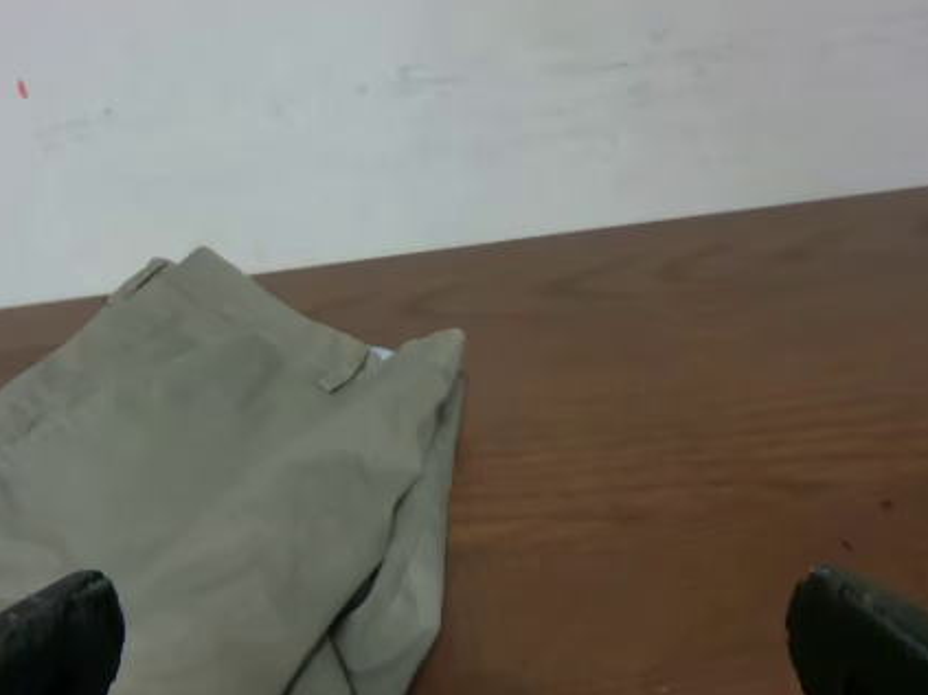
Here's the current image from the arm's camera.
[request] what's the forward distance to the khaki garment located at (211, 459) from the fingertips along the gripper's pointing direction
a) 8.4 inches b) 5.1 inches c) 13.8 inches d) 22.7 inches
[reply] a) 8.4 inches
[request] hmm, the khaki garment... left of my hand or right?
a) left b) right
[reply] a) left
